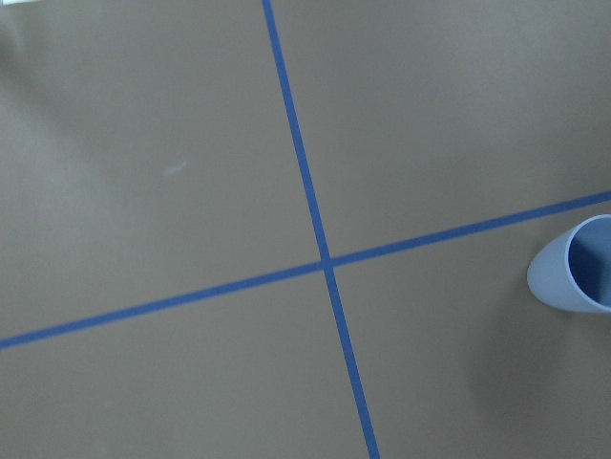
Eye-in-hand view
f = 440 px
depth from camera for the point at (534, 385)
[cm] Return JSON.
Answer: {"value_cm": 44.1}
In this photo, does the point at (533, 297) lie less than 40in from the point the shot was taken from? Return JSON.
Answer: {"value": true}
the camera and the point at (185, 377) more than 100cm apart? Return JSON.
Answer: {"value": false}
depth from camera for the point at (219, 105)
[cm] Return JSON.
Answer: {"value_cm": 51.5}
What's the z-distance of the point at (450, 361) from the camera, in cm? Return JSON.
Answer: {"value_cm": 45.0}
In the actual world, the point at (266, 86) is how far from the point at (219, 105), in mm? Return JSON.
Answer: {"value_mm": 60}
